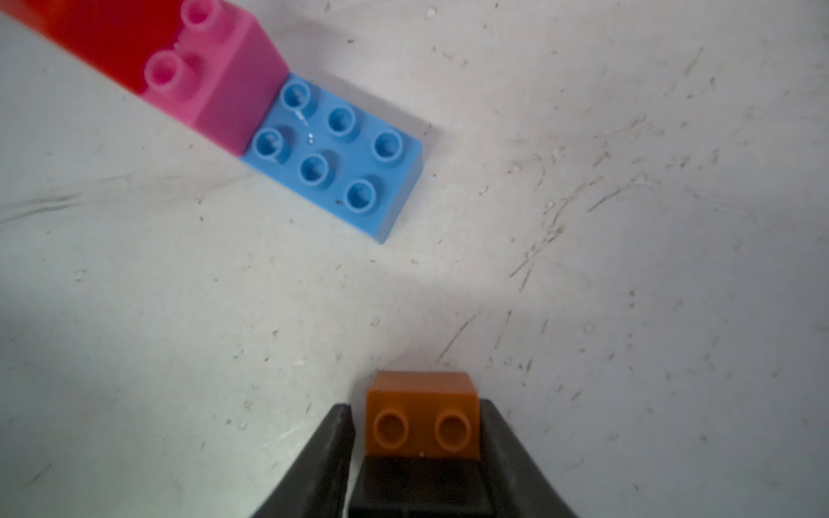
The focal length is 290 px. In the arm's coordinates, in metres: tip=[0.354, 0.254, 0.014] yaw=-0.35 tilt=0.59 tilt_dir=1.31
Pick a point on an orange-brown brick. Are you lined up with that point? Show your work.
Orange-brown brick: pixel (421, 390)
Spot straight below the gripper: (411, 419)
Offset right in the picture ~ 0.003 m
Offset up in the picture ~ 0.012 m
Picture right, in the arm's axes = (cos(yaw), sin(yaw)) = (cos(-0.35), sin(-0.35)) = (0.939, -0.343)
Picture up, in the arm's axes = (-sin(yaw), cos(yaw)) = (0.343, 0.939)
Move = offset right * picture right + offset up * picture up = 0.003 * (0.939, -0.343) + 0.012 * (0.343, 0.939) = (0.007, 0.010) m
New position = tip + move = (0.354, 0.254) + (0.007, 0.010) = (0.361, 0.264) m
Distance to move = sqrt(0.007**2 + 0.010**2) = 0.012 m
Lined up (within 0.02 m)? 0.012 < 0.02, so yes
